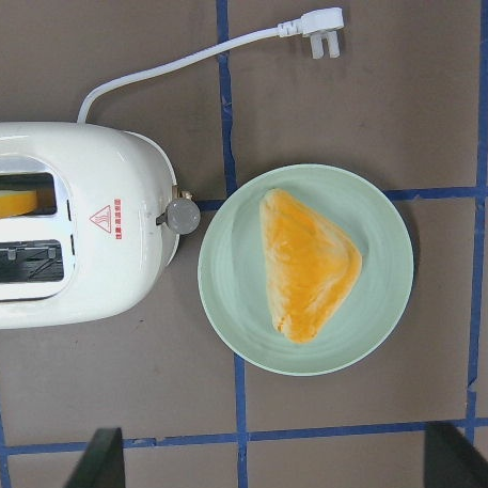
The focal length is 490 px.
**Question:** Current distance from fingertips to the plate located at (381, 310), in cm? Just the number.
**Answer:** 34.2

